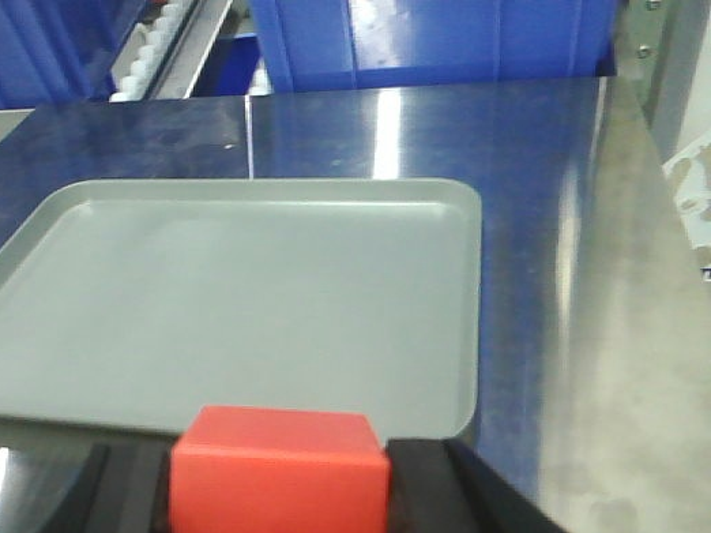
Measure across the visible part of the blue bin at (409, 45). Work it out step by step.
Actual span: about 30.4 cm
Edge pixels: (260, 45), (608, 45)
Apparent span = 608 - 260 = 348 px
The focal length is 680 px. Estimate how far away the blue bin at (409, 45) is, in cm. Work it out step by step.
Distance from the camera = focal length * actual span / apparent span = 680 * 30.4 / 348 = 59.4 cm
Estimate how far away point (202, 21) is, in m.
0.81
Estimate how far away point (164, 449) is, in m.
0.10
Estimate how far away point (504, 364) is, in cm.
36.1
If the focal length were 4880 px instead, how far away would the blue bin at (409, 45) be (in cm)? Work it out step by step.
Distance from the camera = focal length * actual span / apparent span = 4880 * 30.4 / 348 = 426.3 cm
